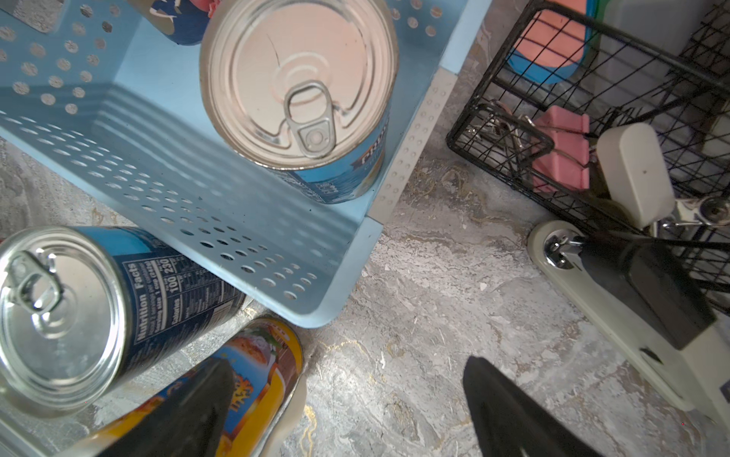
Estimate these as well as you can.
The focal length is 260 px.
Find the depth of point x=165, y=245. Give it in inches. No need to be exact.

6 in.

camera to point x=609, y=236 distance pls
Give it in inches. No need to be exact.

6 in.

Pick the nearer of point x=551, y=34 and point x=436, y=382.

Point x=551, y=34.

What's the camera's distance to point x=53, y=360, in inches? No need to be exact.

5 in.

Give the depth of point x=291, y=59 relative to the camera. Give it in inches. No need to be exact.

4 in.

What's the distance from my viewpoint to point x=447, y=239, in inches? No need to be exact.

8 in.

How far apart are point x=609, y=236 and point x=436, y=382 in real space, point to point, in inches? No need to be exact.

6 in.

